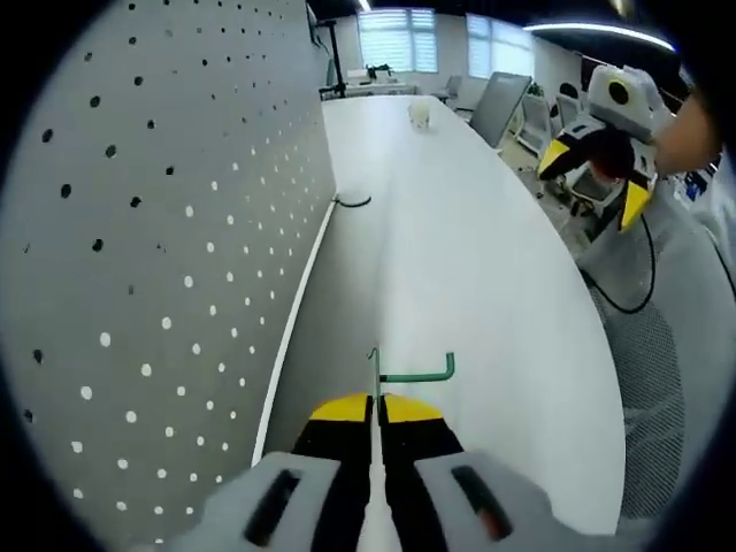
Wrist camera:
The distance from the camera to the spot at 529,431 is 14.0 cm.
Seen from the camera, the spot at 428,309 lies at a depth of 23.0 cm.
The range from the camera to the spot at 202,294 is 11.2 cm.
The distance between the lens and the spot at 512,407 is 15.7 cm.
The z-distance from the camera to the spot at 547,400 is 15.3 cm.
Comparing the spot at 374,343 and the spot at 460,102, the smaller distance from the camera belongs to the spot at 374,343.
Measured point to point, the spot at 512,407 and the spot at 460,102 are 583.3 cm apart.
